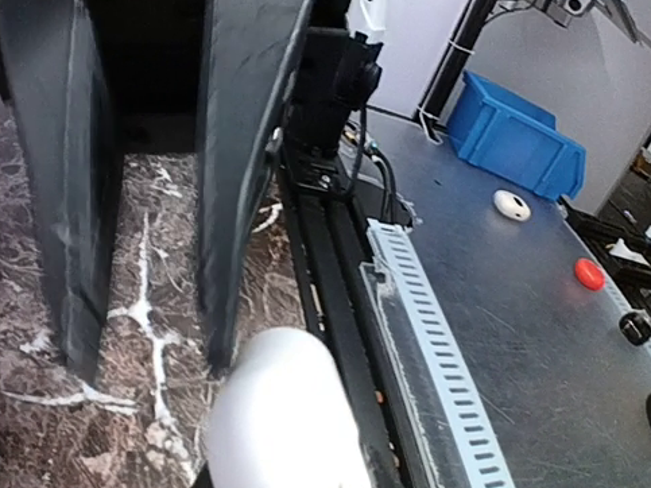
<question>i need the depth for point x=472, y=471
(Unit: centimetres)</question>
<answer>~26.5 centimetres.</answer>
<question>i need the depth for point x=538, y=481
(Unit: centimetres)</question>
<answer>~27.3 centimetres.</answer>
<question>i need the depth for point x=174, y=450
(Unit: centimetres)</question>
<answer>~21.0 centimetres.</answer>
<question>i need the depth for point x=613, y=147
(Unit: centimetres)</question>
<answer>~115.2 centimetres.</answer>
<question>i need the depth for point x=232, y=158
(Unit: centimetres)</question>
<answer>~7.9 centimetres.</answer>
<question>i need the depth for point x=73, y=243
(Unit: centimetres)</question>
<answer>~7.0 centimetres.</answer>
